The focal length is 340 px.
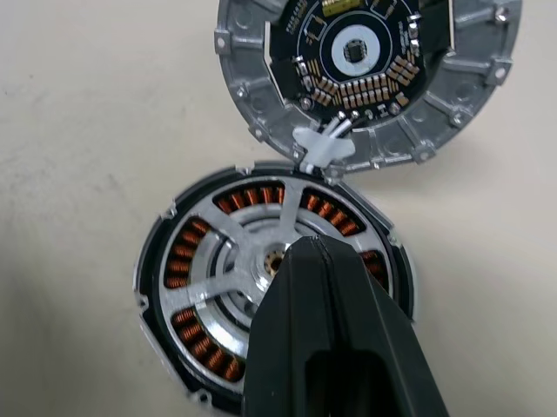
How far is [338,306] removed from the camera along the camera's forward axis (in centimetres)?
6.6

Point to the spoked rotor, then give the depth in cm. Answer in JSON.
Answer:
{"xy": [229, 253], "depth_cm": 12.4}

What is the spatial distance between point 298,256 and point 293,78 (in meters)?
0.074

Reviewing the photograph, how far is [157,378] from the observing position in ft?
0.396

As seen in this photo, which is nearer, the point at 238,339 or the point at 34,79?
the point at 238,339

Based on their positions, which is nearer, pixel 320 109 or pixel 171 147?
pixel 320 109

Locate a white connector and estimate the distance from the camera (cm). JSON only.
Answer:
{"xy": [324, 144], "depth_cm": 13.3}

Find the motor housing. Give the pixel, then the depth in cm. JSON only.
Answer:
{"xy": [153, 260], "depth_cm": 11.7}

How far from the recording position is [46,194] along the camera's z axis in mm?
158

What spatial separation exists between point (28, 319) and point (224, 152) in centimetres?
11.2

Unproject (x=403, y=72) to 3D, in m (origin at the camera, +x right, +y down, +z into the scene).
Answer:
(0.045, -0.047, 0.118)

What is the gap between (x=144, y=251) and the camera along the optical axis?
0.381 feet

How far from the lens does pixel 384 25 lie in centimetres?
11.1

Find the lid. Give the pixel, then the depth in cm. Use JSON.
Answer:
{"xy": [357, 51], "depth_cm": 11.6}

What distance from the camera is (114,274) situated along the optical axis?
0.140 metres

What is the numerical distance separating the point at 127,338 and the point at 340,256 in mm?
92

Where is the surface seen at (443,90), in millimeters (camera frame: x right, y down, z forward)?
(57, -40, 116)

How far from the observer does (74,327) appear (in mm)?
127

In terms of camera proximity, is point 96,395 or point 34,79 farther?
point 34,79

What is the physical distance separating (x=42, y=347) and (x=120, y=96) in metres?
0.140

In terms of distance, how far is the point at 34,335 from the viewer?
4.89 inches
